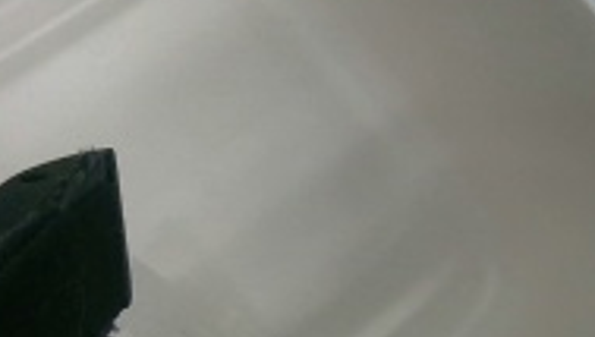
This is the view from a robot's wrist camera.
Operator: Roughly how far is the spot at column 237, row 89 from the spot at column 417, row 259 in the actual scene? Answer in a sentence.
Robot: The spot at column 417, row 259 lies at a distance from the spot at column 237, row 89 of about 10.2 cm.
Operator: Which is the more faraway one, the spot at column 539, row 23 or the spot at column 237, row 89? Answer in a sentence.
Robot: Seen from the camera, of the spot at column 539, row 23 and the spot at column 237, row 89 the further one is the spot at column 237, row 89.
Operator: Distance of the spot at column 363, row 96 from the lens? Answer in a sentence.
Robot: Relative to the camera, the spot at column 363, row 96 sits at a depth of 28.3 cm.
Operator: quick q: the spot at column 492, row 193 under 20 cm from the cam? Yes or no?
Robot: No.
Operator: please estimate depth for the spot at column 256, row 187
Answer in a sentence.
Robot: Measured from the camera, the spot at column 256, row 187 is 27.8 cm away.
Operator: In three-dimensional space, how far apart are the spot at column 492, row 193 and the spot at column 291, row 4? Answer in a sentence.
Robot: The actual distance between the spot at column 492, row 193 and the spot at column 291, row 4 is close to 11.8 cm.
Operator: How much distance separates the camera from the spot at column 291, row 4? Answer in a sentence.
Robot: As far as I can tell, the spot at column 291, row 4 is 29.6 cm from the camera.
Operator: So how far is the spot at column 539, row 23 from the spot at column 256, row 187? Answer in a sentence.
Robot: The spot at column 539, row 23 and the spot at column 256, row 187 are 15.1 cm apart.
